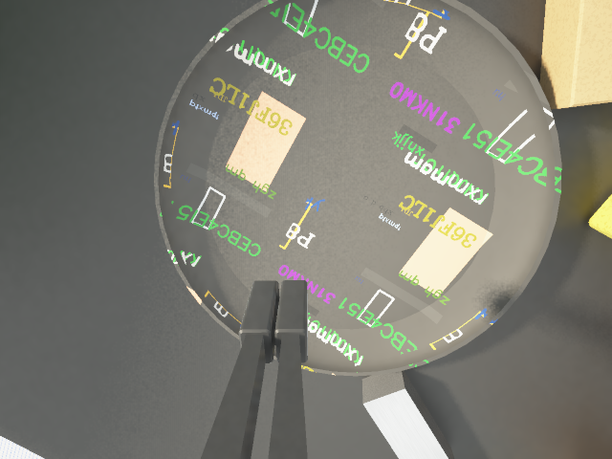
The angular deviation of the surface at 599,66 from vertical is 90°.
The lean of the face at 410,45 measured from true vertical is 67°.
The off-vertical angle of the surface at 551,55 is 0°.
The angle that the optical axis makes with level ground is 71°.
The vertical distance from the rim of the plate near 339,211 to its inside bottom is 0.014 m.
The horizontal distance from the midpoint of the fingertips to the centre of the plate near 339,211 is 0.018 m.
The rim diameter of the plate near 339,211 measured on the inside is 0.175 m.
